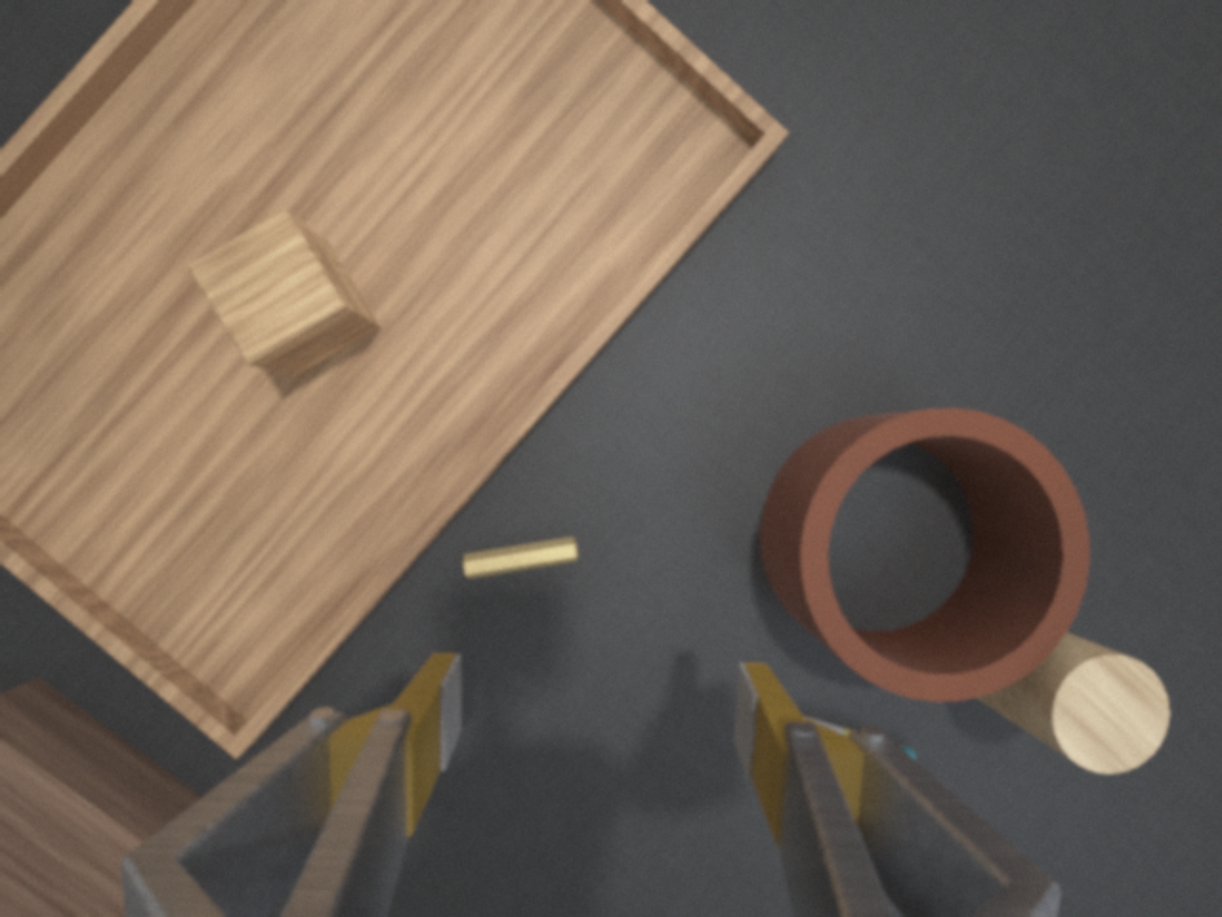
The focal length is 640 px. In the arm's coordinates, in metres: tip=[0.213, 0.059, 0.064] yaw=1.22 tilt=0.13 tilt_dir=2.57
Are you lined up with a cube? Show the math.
Cube: at (283, 295)
Where the gripper would land: (596, 624)
Error right in the picture ≈ -0.103 m
Error up in the picture ≈ 0.113 m
Picture right, in the arm's axes = (cos(yaw), sin(yaw)) = (cos(1.22), sin(1.22)) = (0.344, 0.939)
Picture up, in the arm's axes = (-sin(yaw), cos(yaw)) = (-0.939, 0.344)
Move = error right × picture right + error up × picture up = -0.103 × (0.344, 0.939) + 0.113 × (-0.939, 0.344) = (-0.142, -0.058) m
Goal = tip + move = (0.213, 0.059) + (-0.142, -0.058) = (0.071, 0.001) m
Length of the move = √((-0.142)² + (-0.058)²) = 0.153 m
Lined up (within 0.02 m)? 0.153 ≥ 0.02, so no
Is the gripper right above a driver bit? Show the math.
Driver bit: at (520, 556)
Where the gripper would land: (596, 624)
Error right in the picture ≈ -0.029 m
Error up in the picture ≈ 0.028 m
Picture right, in the arm's axes = (cos(yaw), sin(yaw)) = (cos(1.22), sin(1.22)) = (0.344, 0.939)
Picture up, in the arm's axes = (-sin(yaw), cos(yaw)) = (-0.939, 0.344)
Move = error right × picture right + error up × picture up = -0.029 × (0.344, 0.939) + 0.028 × (-0.939, 0.344) = (-0.036, -0.018) m
Goal = tip + move = (0.213, 0.059) + (-0.036, -0.018) = (0.177, 0.041) m
Length of the move = √((-0.036)² + (-0.018)²) = 0.040 m
Lined up (within 0.02 m)? 0.040 ≥ 0.02, so no
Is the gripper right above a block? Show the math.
Block: at (71, 807)
Where the gripper would land: (596, 624)
Error right in the picture ≈ -0.173 m
Error up in the picture ≈ -0.057 m
Picture right, in the arm's axes = (cos(yaw), sin(yaw)) = (cos(1.22), sin(1.22)) = (0.344, 0.939)
Picture up, in the arm's axes = (-sin(yaw), cos(yaw)) = (-0.939, 0.344)
Move = error right × picture right + error up × picture up = -0.173 × (0.344, 0.939) + (-0.057) × (-0.939, 0.344) = (-0.006, -0.182) m
Goal = tip + move = (0.213, 0.059) + (-0.006, -0.182) = (0.207, -0.123) m
Length of the move = √((-0.006)² + (-0.182)²) = 0.182 m
Lined up (within 0.02 m)? 0.182 ≥ 0.02, so no
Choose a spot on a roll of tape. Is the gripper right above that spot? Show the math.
Roll of tape: at (1001, 574)
Where the gripper would land: (596, 624)
Error right in the picture ≈ 0.145 m
Error up in the picture ≈ 0.029 m
Picture right, in the arm's axes = (cos(yaw), sin(yaw)) = (cos(1.22), sin(1.22)) = (0.344, 0.939)
Picture up, in the arm's axes = (-sin(yaw), cos(yaw)) = (-0.939, 0.344)
Move = error right × picture right + error up × picture up = 0.145 × (0.344, 0.939) + 0.029 × (-0.939, 0.344) = (0.023, 0.146) m
Goal = tip + move = (0.213, 0.059) + (0.023, 0.146) = (0.236, 0.205) m
Length of the move = √(0.023² + 0.146²) = 0.148 m
Lined up (within 0.02 m)? 0.148 ≥ 0.02, so no
